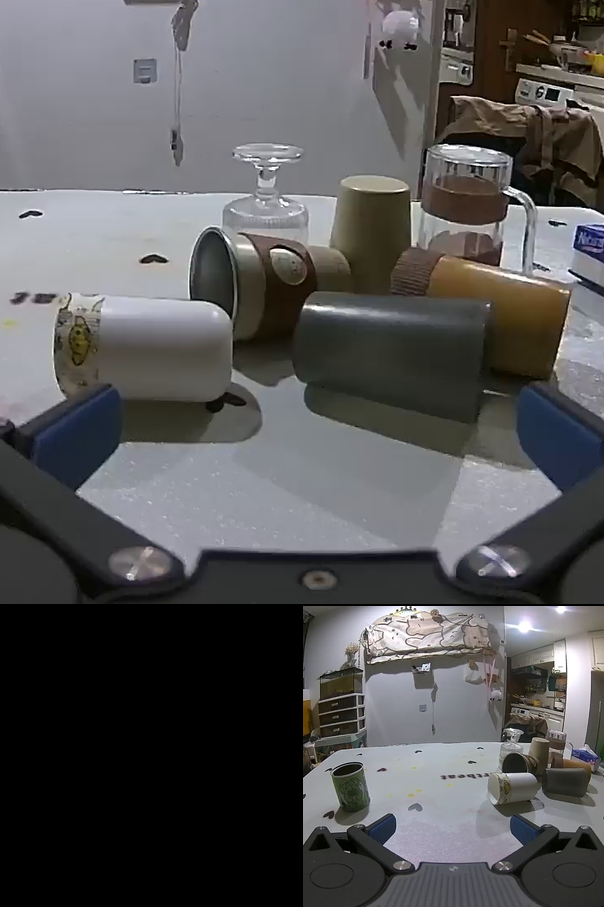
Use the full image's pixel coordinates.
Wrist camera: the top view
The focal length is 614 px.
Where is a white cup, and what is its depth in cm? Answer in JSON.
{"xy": [147, 349], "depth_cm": 32.5}
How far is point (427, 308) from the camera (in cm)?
34.3
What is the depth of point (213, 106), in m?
1.349
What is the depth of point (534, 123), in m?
1.380
